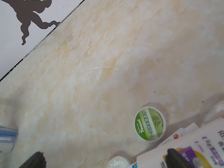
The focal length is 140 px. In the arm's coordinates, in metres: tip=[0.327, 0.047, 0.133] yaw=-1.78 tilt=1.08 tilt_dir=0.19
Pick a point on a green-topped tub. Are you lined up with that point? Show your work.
Green-topped tub: at (150, 123)
Where the gripper would land if lowered vertically: (150, 158)
Error right in the picture ≈ -0.006 m
Error up in the picture ≈ 0.043 m
Picture right, in the arm's axes = (cos(yaw), sin(yaw)) = (cos(-1.78), sin(-1.78)) = (-0.208, -0.978)
Picture up, in the arm's axes = (-sin(yaw), cos(yaw)) = (0.978, -0.208)
Move = error right × picture right + error up × picture up = -0.006 × (-0.208, -0.978) + 0.043 × (0.978, -0.208) = (0.043, -0.003) m
Target = tip + move = (0.327, 0.047) + (0.043, -0.003) = (0.370, 0.044) m
Distance to move = √(0.043² + (-0.003)²) = 0.043 m
Lined up (within 0.02 m)? 0.043 ≥ 0.02, so no
